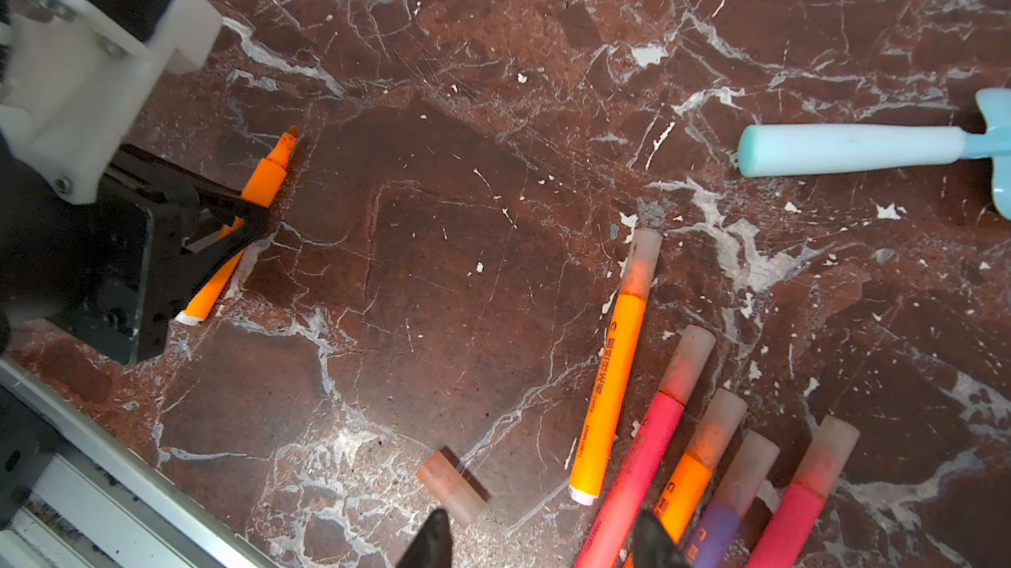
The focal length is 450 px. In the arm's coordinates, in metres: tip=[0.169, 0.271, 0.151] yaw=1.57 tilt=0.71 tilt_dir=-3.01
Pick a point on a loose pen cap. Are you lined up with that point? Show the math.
Loose pen cap: pixel (453, 486)
Where the gripper would land, going straight down: (563, 447)
Gap right in the picture ≈ -0.054 m
Gap up in the picture ≈ -0.016 m
Picture right, in the arm's axes = (cos(yaw), sin(yaw)) = (cos(1.57), sin(1.57)) = (0.001, 1.000)
Picture up, in the arm's axes = (-sin(yaw), cos(yaw)) = (-1.000, 0.001)
Move = gap right × picture right + gap up × picture up = -0.054 × (0.001, 1.000) + (-0.016) × (-1.000, 0.001) = (0.016, -0.054) m
New position = tip + move = (0.169, 0.271) + (0.016, -0.054) = (0.185, 0.217) m
Length of the move = √(0.016² + (-0.054)²) = 0.056 m
Lined up (within 0.02 m)? 0.056 ≥ 0.02, so no
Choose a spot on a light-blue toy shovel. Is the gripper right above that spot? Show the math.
Light-blue toy shovel: pixel (951, 147)
Where the gripper would land, going straight down: (563, 447)
Gap right in the picture ≈ 0.199 m
Gap up in the picture ≈ 0.135 m
Picture right, in the arm's axes = (cos(yaw), sin(yaw)) = (cos(1.57), sin(1.57)) = (0.001, 1.000)
Picture up, in the arm's axes = (-sin(yaw), cos(yaw)) = (-1.000, 0.001)
Move = gap right × picture right + gap up × picture up = 0.199 × (0.001, 1.000) + 0.135 × (-1.000, 0.001) = (-0.135, 0.199) m
New position = tip + move = (0.169, 0.271) + (-0.135, 0.199) = (0.034, 0.470) m
Length of the move = √((-0.135)² + 0.199²) = 0.240 m
Lined up (within 0.02 m)? 0.240 ≥ 0.02, so no
